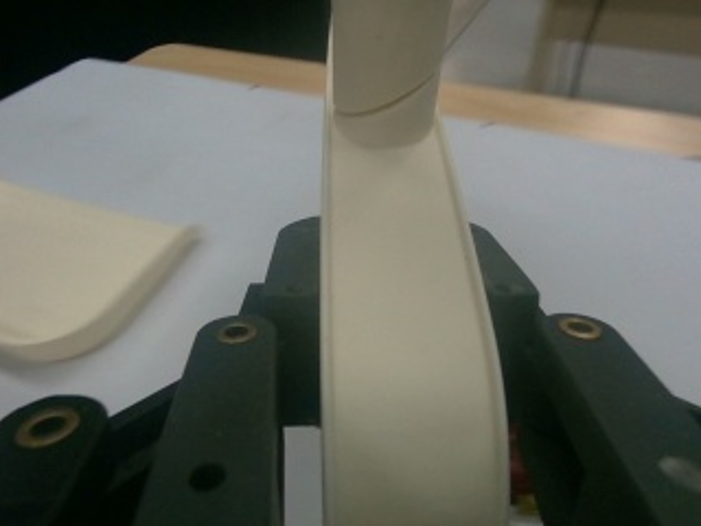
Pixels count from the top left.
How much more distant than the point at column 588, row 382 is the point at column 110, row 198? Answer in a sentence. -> The depth offset of the point at column 110, row 198 relative to the point at column 588, row 382 is 24.6 cm.
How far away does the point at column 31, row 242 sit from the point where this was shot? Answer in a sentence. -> The z-distance from the camera to the point at column 31, row 242 is 27.5 cm.
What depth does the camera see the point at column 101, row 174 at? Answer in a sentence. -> From the viewpoint of this photo, the point at column 101, row 174 is 32.8 cm away.
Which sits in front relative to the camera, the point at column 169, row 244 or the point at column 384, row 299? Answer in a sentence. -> Looking at the point at column 169, row 244 and the point at column 384, row 299, what sits nearer the lens is the point at column 384, row 299.
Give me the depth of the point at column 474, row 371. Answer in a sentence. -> The distance between the lens and the point at column 474, row 371 is 6.8 cm.
